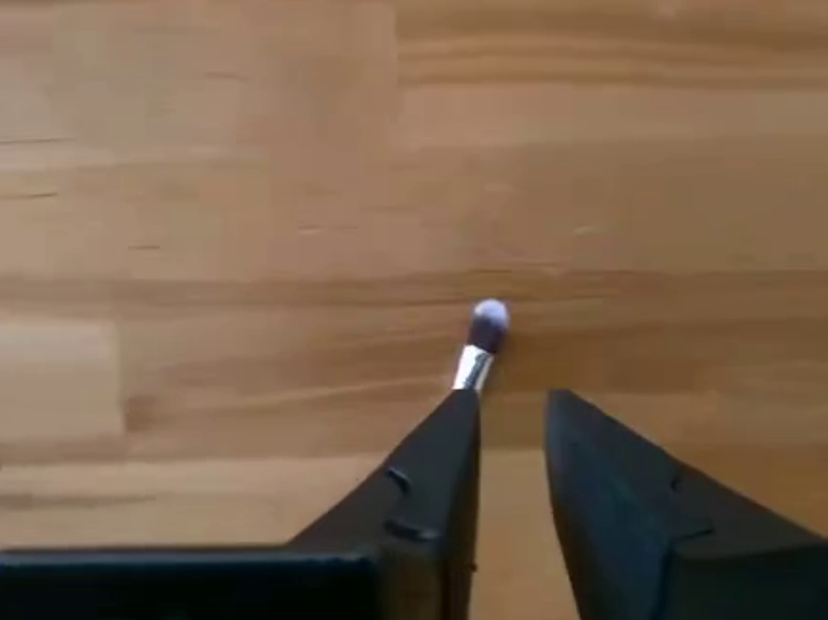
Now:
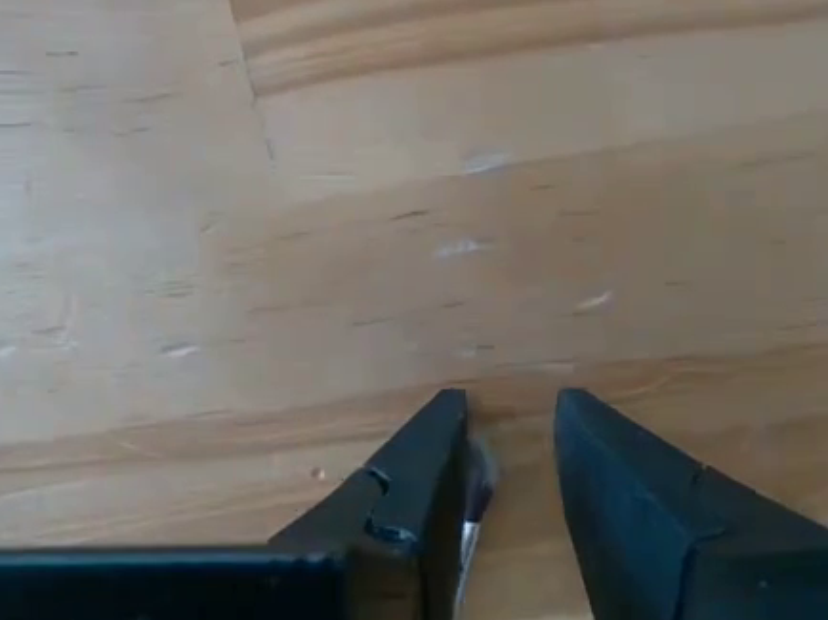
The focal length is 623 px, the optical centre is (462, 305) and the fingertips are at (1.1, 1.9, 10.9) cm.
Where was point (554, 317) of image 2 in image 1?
[556, 237]
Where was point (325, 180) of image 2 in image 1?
[430, 138]
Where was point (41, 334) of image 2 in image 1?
[217, 210]
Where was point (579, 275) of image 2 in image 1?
[577, 212]
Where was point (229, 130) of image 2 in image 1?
[378, 102]
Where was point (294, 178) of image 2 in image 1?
[412, 134]
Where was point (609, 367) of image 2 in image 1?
[587, 273]
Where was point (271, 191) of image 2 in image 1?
[396, 139]
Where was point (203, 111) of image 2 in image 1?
[368, 88]
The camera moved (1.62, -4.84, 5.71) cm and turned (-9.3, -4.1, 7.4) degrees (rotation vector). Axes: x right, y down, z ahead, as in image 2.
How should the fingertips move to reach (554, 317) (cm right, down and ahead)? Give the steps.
Same point in image 1: (556, 237)
Lens distortion: small
Corrected for the turn = (556, 237) rotated by (9.3, 4.1, -7.4) degrees = (589, 115)
Disparity in y = 115 - 317 = -202 px
Pixels from centre = 115 - 305 = -190 px
Depth = (focal length * move down - pixels from centre * move ahead) / disparity = (623 * (-4.84) - (-190) * 5.71) / (-202) = (-3015.32 - (-1084.9)) / (-202) = -1930.42 / (-202) = 9.6 cm
Right of the camera = (x - centre x) * depth / focal length = (554 - 462) * 9.6 / 623 = 1.4 cm
Down from the camera = (y - centre y) * depth / focal length = (317 - 305) * 9.6 / 623 = 0.2 cm
From the fingertips = (right, down, depth) - fingertips = (1.4, 0.2, 9.6) - (1.1, 1.9, 10.9) = (0.3, -1.7, -1.3) cm
Between the fingers? no
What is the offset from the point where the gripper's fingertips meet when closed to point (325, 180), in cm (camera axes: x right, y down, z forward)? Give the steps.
Same point in image 1: (430, 138)
Lens distortion: small
Corrected for the turn = (430, 138) rotated by (9.3, 4.1, -7.4) degrees = (445, 27)
Disparity in y = 27 - 180 = -153 px
Pixels from centre = 27 - 305 = -278 px
Depth = (focal length * move down - pixels from centre * move ahead) / disparity = (623 * (-4.84) - (-278) * 5.71) / (-153) = (-3015.32 - (-1587.38)) / (-153) = -1427.94 / (-153) = 9.3 cm
Right of the camera = (x - centre x) * depth / focal length = (325 - 462) * 9.3 / 623 = -2.0 cm
Down from the camera = (y - centre y) * depth / focal length = (180 - 305) * 9.3 / 623 = -1.9 cm
From the fingertips = (right, down, depth) - fingertips = (-2.0, -1.9, 9.3) - (1.1, 1.9, 10.9) = (-3.1, -3.8, -1.6) cm
Between the fingers? no
